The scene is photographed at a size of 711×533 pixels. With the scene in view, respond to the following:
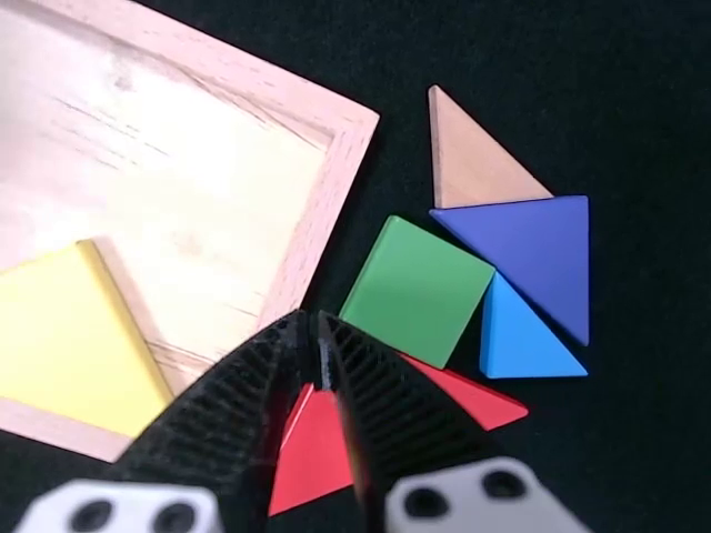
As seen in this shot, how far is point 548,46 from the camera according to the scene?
156 millimetres

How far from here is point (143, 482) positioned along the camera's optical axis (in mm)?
78

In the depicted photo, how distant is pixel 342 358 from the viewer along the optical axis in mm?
115

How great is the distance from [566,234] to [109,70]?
0.143 meters

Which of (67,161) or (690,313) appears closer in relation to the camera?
(67,161)

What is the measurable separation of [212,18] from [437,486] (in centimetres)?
13.3

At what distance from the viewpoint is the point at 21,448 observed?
15.1cm

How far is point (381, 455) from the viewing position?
8.5cm

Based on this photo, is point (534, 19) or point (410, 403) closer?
point (410, 403)

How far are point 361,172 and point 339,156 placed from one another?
0.010m

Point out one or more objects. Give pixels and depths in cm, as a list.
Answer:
- red triangle (312, 455): 15.6 cm
- green square (417, 291): 15.4 cm

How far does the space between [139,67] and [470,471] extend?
0.433 ft

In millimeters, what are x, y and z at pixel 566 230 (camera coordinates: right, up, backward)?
(68, 9, -160)

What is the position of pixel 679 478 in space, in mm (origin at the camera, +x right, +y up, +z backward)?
(120, -79, -182)

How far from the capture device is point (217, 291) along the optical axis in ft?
0.499

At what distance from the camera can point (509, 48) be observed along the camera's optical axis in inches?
6.09

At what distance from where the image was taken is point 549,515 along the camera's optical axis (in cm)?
7.1
